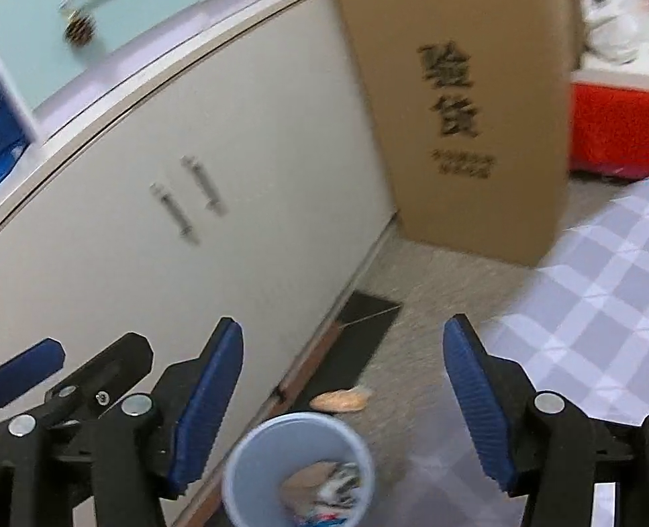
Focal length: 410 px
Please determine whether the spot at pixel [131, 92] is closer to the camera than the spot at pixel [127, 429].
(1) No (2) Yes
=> (1) No
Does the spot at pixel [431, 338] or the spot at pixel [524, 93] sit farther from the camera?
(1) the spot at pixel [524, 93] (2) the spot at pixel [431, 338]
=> (2) the spot at pixel [431, 338]
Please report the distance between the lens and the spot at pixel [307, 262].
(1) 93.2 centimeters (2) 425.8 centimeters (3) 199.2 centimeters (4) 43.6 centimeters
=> (1) 93.2 centimeters
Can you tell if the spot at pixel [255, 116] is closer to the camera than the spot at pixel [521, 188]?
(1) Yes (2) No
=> (1) Yes
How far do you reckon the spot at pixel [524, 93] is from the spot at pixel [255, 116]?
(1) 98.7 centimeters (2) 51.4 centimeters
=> (2) 51.4 centimeters
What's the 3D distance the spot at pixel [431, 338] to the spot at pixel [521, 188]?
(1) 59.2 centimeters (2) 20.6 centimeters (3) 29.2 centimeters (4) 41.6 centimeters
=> (4) 41.6 centimeters
